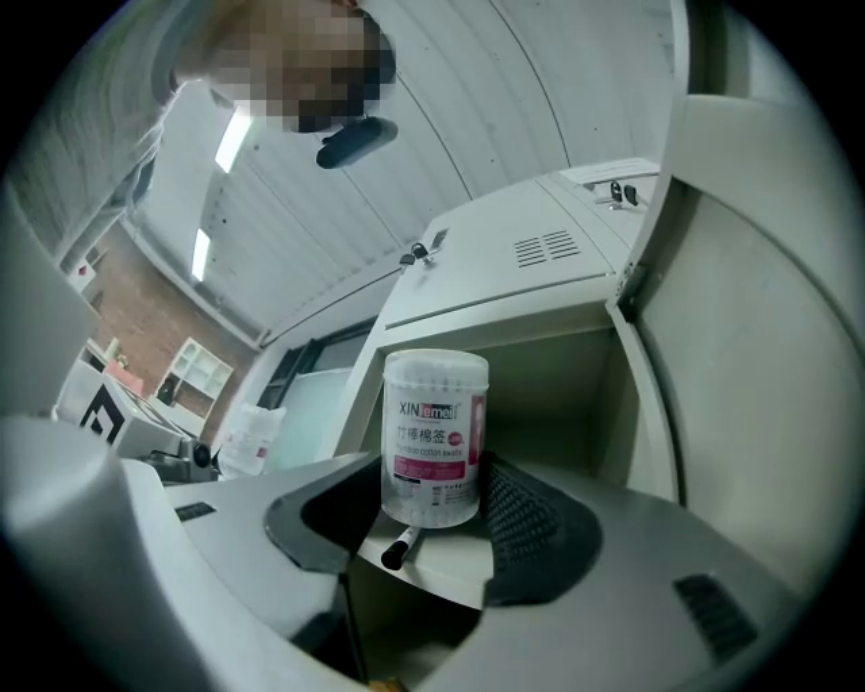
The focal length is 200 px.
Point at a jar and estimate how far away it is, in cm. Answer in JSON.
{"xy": [434, 433], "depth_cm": 7.7}
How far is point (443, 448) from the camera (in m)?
0.077
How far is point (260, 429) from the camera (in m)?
0.910
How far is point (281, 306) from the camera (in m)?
2.834
